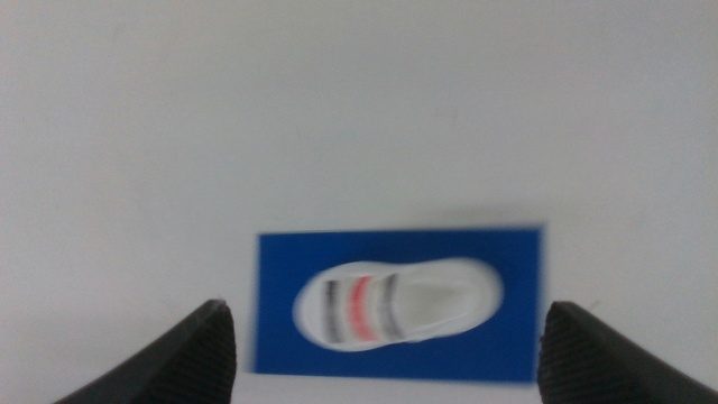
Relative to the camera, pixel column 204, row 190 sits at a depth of 371 mm.
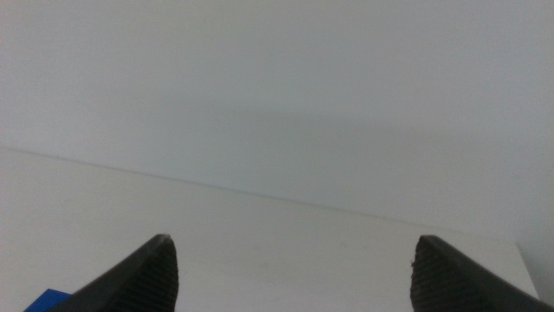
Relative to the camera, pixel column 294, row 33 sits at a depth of 569 mm.
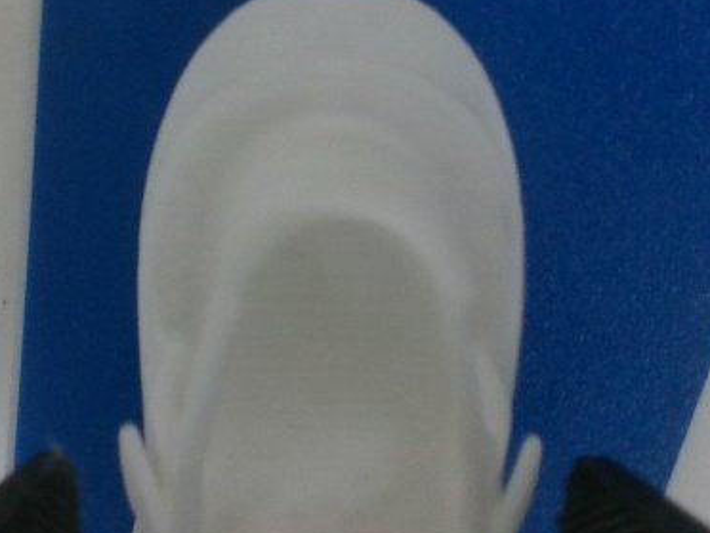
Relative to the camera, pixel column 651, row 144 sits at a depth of 120 mm.
